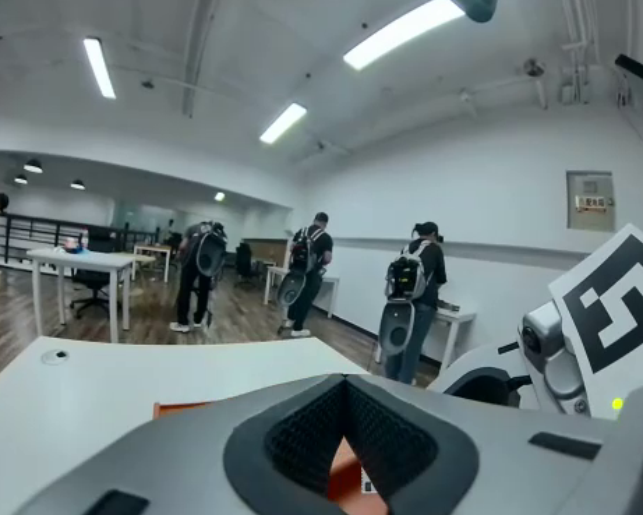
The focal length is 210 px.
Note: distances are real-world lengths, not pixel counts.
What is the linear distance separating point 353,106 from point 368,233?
1.89 meters

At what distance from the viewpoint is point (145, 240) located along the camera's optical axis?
12.878 ft

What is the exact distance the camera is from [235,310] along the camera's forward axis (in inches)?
125.50

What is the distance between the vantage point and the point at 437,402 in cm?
5.9

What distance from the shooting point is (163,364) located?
36.7cm

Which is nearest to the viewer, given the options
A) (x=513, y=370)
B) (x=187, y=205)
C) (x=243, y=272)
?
(x=513, y=370)

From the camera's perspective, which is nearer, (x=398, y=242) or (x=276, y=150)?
(x=398, y=242)

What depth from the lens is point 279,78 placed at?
2.45 metres

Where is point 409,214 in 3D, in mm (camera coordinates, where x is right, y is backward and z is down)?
(1128, -2578, -574)

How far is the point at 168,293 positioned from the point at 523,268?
4.86 metres

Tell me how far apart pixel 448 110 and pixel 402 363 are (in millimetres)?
2917

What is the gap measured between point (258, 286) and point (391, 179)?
12.740 feet

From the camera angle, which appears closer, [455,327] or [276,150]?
[455,327]

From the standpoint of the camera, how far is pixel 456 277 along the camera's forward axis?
2.00m

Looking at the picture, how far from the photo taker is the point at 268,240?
5.23 metres

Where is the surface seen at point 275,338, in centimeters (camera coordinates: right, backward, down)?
(-56.5, -242.1, 96.7)

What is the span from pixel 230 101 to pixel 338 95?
178.6cm

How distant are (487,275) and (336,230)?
2504 millimetres

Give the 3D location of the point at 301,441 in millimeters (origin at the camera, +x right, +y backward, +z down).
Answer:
(-9, -63, 68)

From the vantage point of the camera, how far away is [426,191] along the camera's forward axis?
240.6 cm

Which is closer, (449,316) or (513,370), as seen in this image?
(513,370)

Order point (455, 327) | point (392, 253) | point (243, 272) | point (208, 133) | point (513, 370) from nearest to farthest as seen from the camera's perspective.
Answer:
point (513, 370)
point (455, 327)
point (392, 253)
point (208, 133)
point (243, 272)

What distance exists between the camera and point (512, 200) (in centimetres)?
157.0
